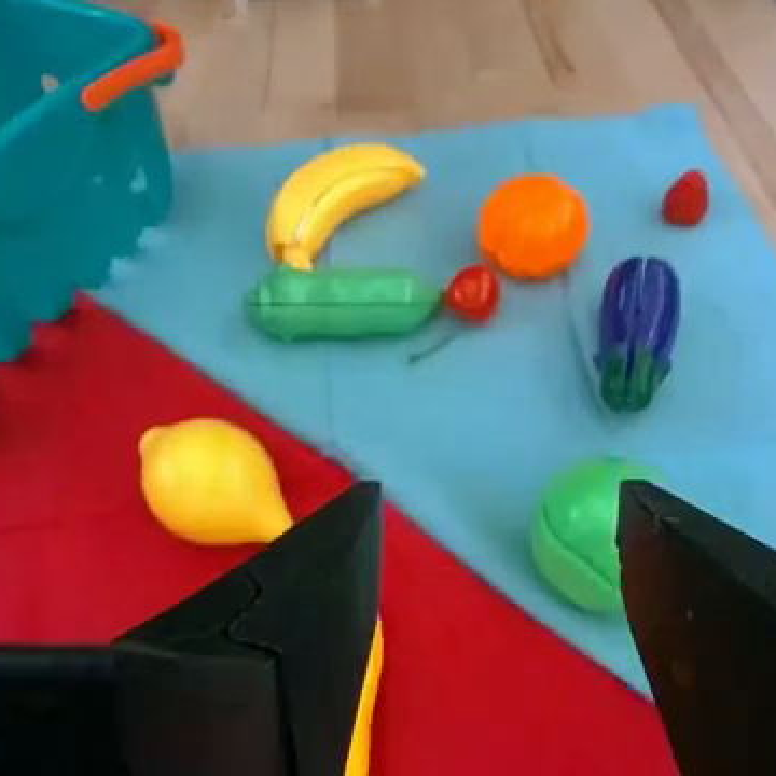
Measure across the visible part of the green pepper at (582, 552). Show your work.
True size ~ 4.9 cm
Opposite edges: (572, 603), (602, 458)
Size in the image = sqrt((602 - 572)**2 + (603 - 458)**2) = 148 px
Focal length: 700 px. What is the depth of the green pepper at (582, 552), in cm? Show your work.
Distance from the camera = focal length * true size / size in the image = 700 * 4.9 / 148 = 23.2 cm
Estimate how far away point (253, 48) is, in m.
0.490
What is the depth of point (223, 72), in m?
0.471
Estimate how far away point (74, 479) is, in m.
0.277
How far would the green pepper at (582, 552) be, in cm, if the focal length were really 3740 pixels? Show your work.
Distance from the camera = focal length * true size / size in the image = 3740 * 4.9 / 148 = 123.8 cm
